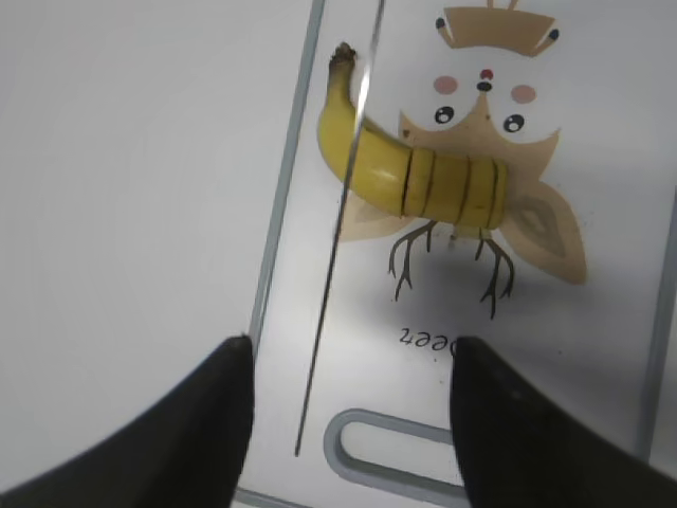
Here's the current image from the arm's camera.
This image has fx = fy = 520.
**Question:** Estimate the camera's range to the spot at pixel <113, 255>. (in cm) A rough figure will do. Write numbers in words.
**Answer:** Thirty-five centimetres

**Question:** how far away is the spot at pixel <592, 416> from the camera in this shot
(in cm) A rough figure will do. Write numbers in words.
**Answer:** Twenty-eight centimetres

**Question:** Of the two, the spot at pixel <340, 405> and the spot at pixel <48, 103>, which is closest to the camera?
**Answer:** The spot at pixel <340, 405>

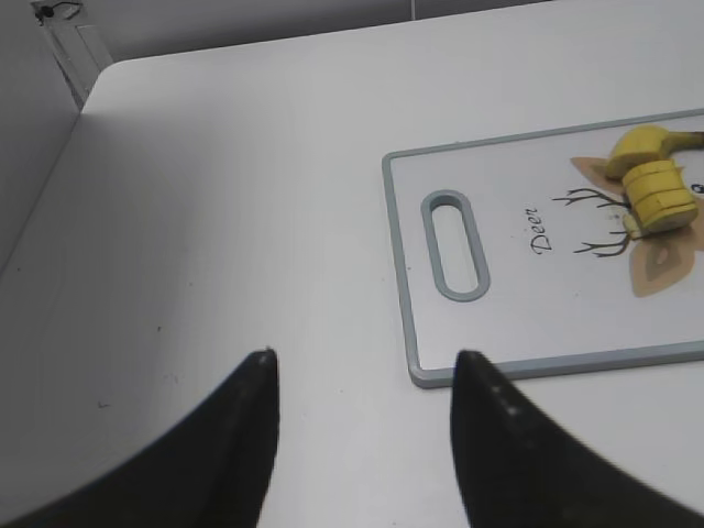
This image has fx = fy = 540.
**Question:** Estimate the camera's range to the spot at pixel <128, 233>. (in cm) A rough figure will do. Write numbers in words.
**Answer:** Forty-seven centimetres

**Question:** how far away is the spot at pixel <486, 53> from the camera in this shot
(in cm) A rough figure will do. Write numbers in words.
**Answer:** Fifty-eight centimetres

**Question:** Of the two, the spot at pixel <668, 200> and the spot at pixel <514, 122>, which is closest to the camera?
**Answer:** The spot at pixel <668, 200>

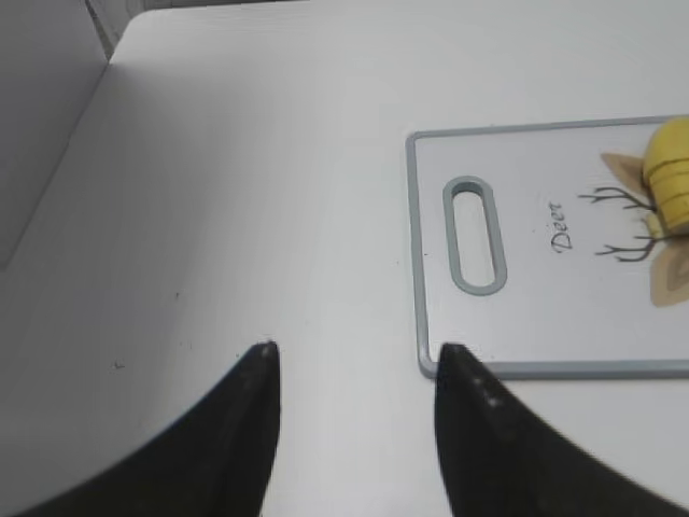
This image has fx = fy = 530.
**Question:** Estimate the camera's range to the spot at pixel <229, 81>. (in cm) A rough figure will do. Write numbers in words.
**Answer:** Fifty-five centimetres

**Question:** how far away is the spot at pixel <423, 431> from the camera in this shot
(in cm) A rough figure will do. Write numbers in words.
**Answer:** Thirty-three centimetres

**Question:** Of the two, the spot at pixel <516, 307> and the spot at pixel <258, 419>, which is closest to the camera?
**Answer:** The spot at pixel <258, 419>

